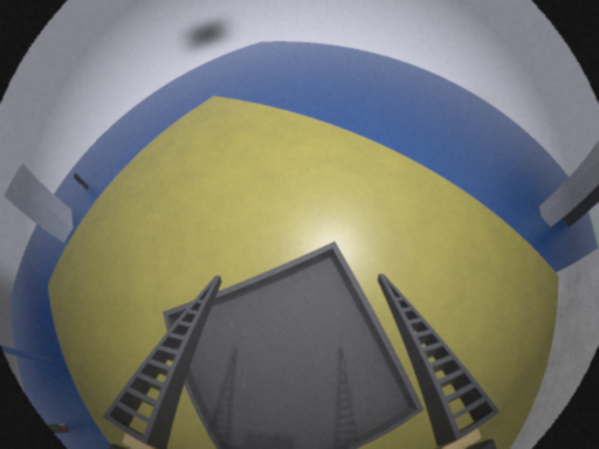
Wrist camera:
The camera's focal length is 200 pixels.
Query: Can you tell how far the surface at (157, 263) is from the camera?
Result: 10.6 inches
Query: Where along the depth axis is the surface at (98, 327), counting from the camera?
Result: 8.1 inches
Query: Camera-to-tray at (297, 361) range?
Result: 7.8 inches
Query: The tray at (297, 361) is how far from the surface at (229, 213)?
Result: 9.3 inches
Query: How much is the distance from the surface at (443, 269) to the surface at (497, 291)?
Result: 5.3 inches
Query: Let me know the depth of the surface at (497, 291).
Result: 8.1 inches
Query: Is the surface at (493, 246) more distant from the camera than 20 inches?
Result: no
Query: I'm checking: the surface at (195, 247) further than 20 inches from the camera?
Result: no
